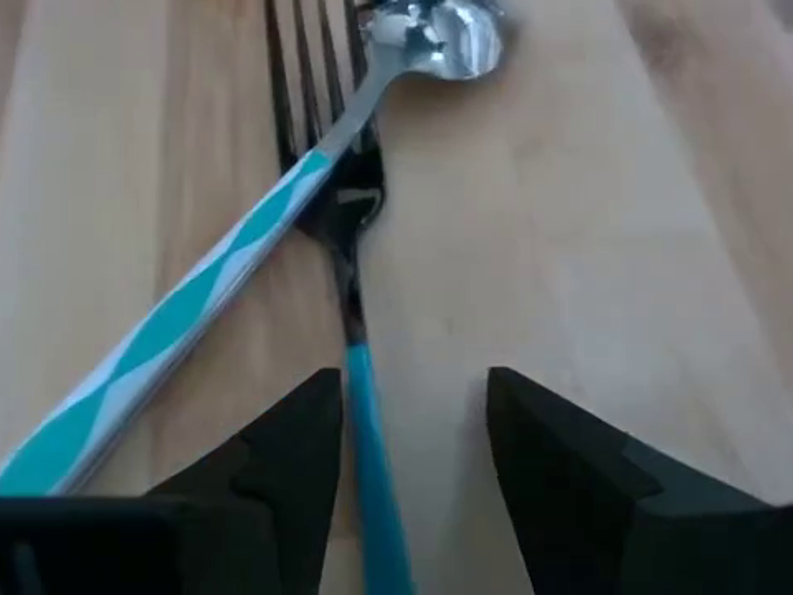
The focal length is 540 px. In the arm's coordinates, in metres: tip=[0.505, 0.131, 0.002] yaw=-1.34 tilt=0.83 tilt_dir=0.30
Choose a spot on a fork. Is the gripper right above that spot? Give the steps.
Fork: at (357, 331)
Spot straight below the gripper: (417, 391)
Gap right in the image ≈ -0.012 m
Gap up in the image ≈ 0.011 m
Image right, in the arm's axes = (cos(yaw), sin(yaw)) = (cos(-1.34), sin(-1.34)) = (0.229, -0.973)
Image up, in the arm's axes = (-sin(yaw), cos(yaw)) = (0.973, 0.229)
Move = gap right * image right + gap up * image up = -0.012 * (0.229, -0.973) + 0.011 * (0.973, 0.229) = (0.008, 0.014) m
Target = tip + move = (0.505, 0.131) + (0.008, 0.014) = (0.513, 0.145) m
Distance to move = sqrt(0.008^2 + 0.014^2) = 0.016 m
Lined up (within 0.02 m)? 0.016 < 0.02, so yes
